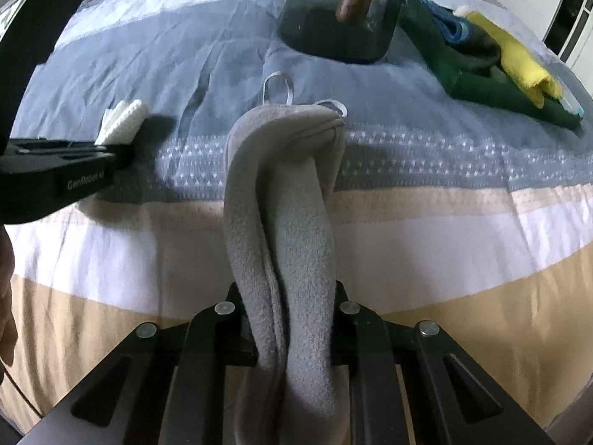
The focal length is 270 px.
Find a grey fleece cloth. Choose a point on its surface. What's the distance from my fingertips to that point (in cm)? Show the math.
Where the fingertips would meet: pixel (287, 265), depth ≈ 12.9 cm
Grey fleece cloth: pixel (282, 152), depth ≈ 10.0 cm
Forward = object depth - fingertip depth = 10.0 - 12.9 = -2.9 cm
Right of the fingertips ≈ -0.2 cm
Down from the fingertips ≈ -5.2 cm
Straight-line distance = sqrt(forward^2 + right^2 + down^2) = sqrt((-2.9)^2 + (-0.2)^2 + (-5.2)^2) = 6.0 cm
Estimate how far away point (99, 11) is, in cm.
42.6
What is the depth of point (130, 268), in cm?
14.1
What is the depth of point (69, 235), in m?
0.15
